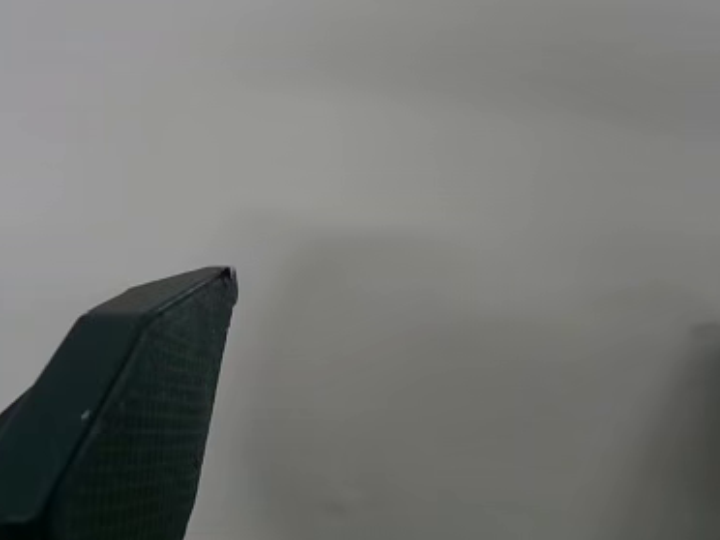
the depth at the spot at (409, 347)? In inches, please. 4.3 inches.
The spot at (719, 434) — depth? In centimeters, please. 9.6 centimeters.
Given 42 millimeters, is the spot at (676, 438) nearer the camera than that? No.
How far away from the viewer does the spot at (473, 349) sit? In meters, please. 0.107 meters.
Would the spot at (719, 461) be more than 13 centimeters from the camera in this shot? No.
